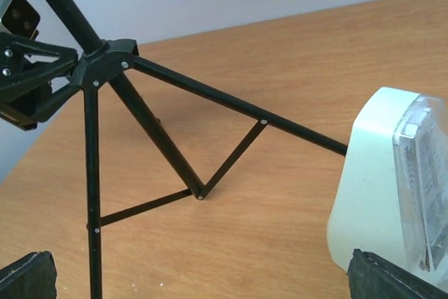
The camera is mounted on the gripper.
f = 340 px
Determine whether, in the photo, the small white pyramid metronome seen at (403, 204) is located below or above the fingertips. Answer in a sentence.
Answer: In the photo, the small white pyramid metronome seen at (403, 204) is above the fingertips.
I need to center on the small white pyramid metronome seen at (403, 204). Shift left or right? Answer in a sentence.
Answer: Horizontally, the small white pyramid metronome seen at (403, 204) is offset from the gripper to the right.
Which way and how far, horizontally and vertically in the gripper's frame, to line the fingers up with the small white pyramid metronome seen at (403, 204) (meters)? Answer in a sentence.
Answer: The gripper should go 0.129 m to the right and 0.050 m down.
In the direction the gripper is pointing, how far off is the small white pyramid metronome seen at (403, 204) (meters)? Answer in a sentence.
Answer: Along where the gripper points, the separation between its tips and the small white pyramid metronome seen at (403, 204) is 0.105 m.
